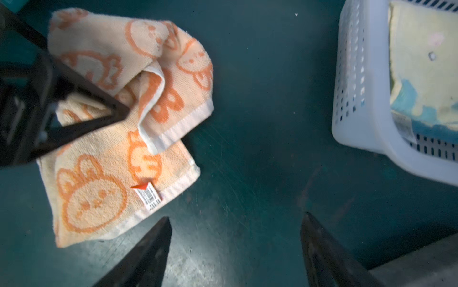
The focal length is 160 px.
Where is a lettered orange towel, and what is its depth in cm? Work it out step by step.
Location: (140, 58)
Endpoints: (117, 235), (135, 19)
Span in pixels = √((135 − 117)² + (235 − 19)²) = 217 px
Real span ≈ 20.6 cm
Depth = focal length × real span ÷ span in pixels = 160 × 20.6 ÷ 217 = 15.2 cm
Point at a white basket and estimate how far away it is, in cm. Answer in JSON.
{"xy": [355, 79], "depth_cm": 16.1}
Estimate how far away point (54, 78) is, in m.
0.092
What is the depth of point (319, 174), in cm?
20.0
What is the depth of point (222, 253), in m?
0.179
